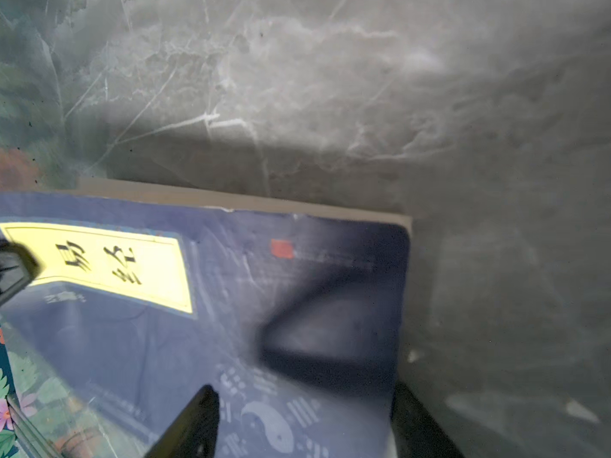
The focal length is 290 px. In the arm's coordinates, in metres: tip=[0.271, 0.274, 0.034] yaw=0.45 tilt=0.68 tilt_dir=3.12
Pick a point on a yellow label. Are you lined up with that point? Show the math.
Yellow label: at (131, 265)
Spot straight below the gripper: (309, 385)
Offset right in the image ≈ -0.075 m
Offset up in the image ≈ 0.033 m
Image right, in the arm's axes = (cos(yaw), sin(yaw)) = (cos(0.45), sin(0.45)) = (0.900, 0.435)
Image up, in the arm's axes = (-sin(yaw), cos(yaw)) = (-0.435, 0.900)
Move = offset right × image right + offset up × image up = -0.075 × (0.900, 0.435) + 0.033 × (-0.435, 0.900) = (-0.082, -0.003) m
Goal = tip + move = (0.271, 0.274) + (-0.082, -0.003) = (0.189, 0.271) m
Distance to move = √((-0.082)² + (-0.003)²) = 0.082 m
Lined up (within 0.02 m)? 0.082 ≥ 0.02, so no
